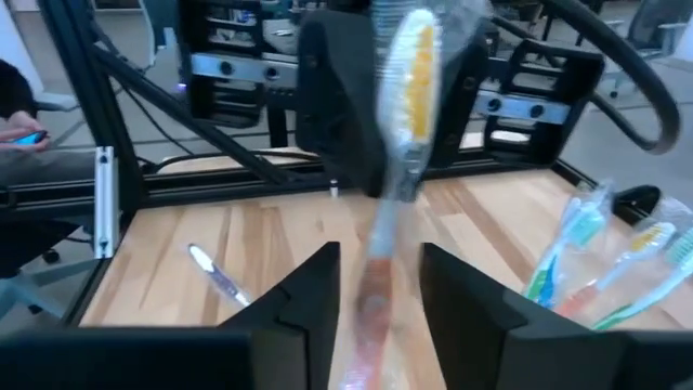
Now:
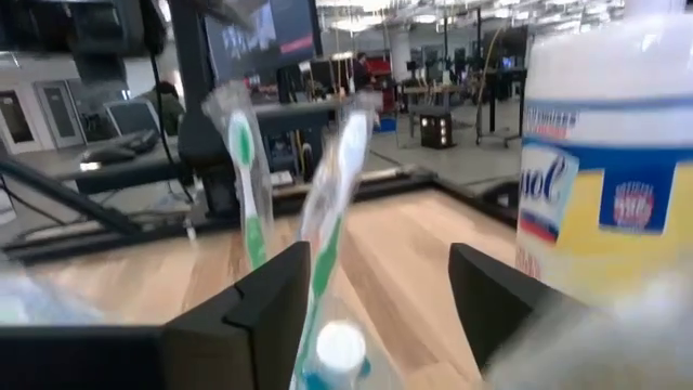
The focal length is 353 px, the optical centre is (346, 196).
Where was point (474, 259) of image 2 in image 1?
on the gripper
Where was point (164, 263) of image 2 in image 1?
[322, 224]
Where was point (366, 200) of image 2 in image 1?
[485, 173]
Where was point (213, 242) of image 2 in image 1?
[356, 205]
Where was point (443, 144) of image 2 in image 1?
hidden
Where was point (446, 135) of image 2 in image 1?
hidden
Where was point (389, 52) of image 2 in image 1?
out of view
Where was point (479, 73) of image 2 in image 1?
out of view
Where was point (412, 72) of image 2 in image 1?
out of view
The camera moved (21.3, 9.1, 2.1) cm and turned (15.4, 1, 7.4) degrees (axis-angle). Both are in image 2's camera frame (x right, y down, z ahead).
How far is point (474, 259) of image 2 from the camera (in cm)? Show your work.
In image 1: it moves with the camera, so can't triangulate
Depth ≈ 9.1 cm
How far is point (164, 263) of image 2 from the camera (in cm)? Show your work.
In image 1: (322, 224)
Lens distortion: small
With the camera's turn undone = (322, 224) rotated by (-15.4, -1, -7.4) degrees = (325, 327)
Disparity in x = 325 − 164 = 161 px
Pixels from centre = 325 − 346 = -21 px
Depth = (focal length × move right − pixels from centre × move ahead) ÷ disparity = (353 × 21.3 − (-21) × 2.1) ÷ 161 = (7518.9 − (-44.1)) ÷ 161 = 7563 ÷ 161 = 47.0 cm
